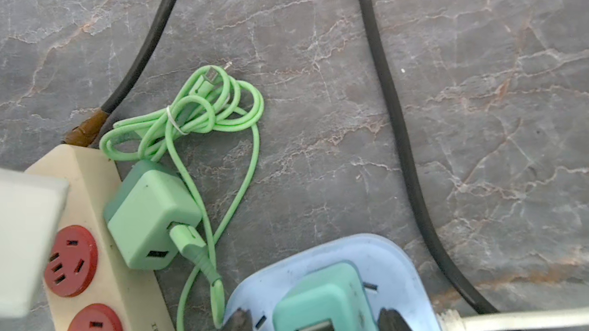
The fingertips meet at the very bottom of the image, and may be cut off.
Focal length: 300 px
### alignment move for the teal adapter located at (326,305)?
right 3mm, up 9mm

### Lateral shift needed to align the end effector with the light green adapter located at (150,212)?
left 88mm

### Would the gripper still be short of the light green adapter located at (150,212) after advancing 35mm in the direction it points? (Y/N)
Y

